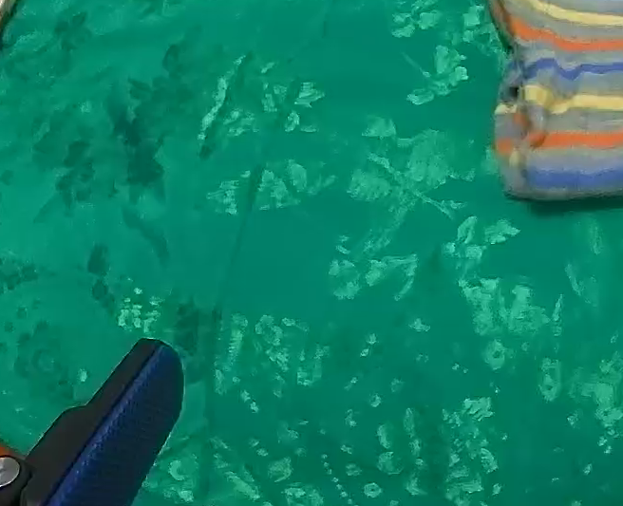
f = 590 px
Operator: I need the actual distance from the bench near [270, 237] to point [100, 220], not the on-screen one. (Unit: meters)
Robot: This photo doesn't show any bench.
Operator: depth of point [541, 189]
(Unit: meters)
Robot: Estimated at 0.285 m.
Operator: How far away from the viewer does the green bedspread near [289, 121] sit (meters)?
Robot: It's 0.361 m away.
